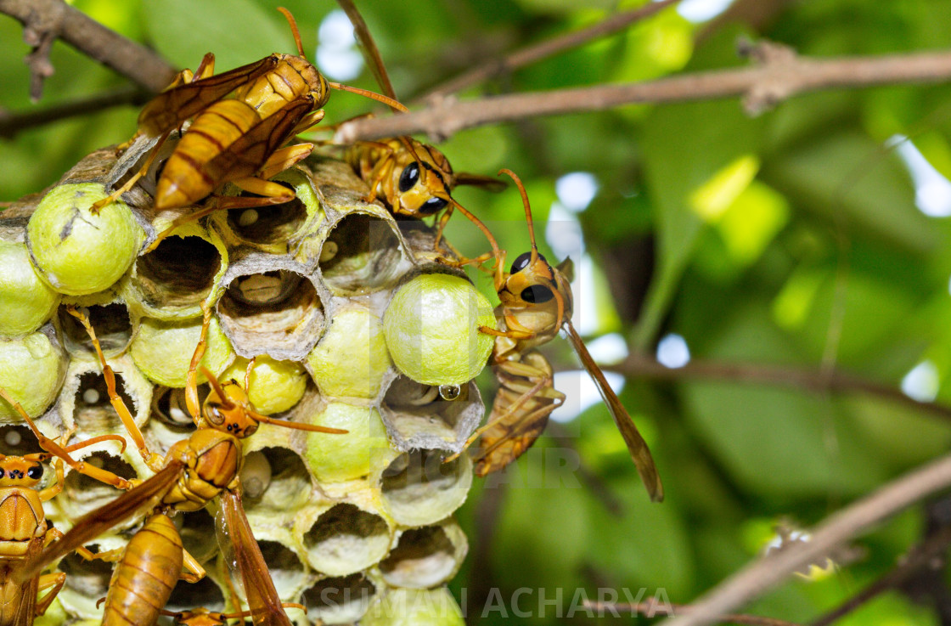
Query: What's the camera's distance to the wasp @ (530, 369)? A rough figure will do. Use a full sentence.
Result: The wasp @ (530, 369) sits 9 cm from the camera.
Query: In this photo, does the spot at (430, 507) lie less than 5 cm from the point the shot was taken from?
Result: No
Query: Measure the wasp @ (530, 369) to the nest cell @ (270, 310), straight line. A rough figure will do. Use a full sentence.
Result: As the crow flies, the wasp @ (530, 369) to the nest cell @ (270, 310) is 2 cm.
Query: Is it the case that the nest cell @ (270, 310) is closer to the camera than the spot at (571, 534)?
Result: Yes
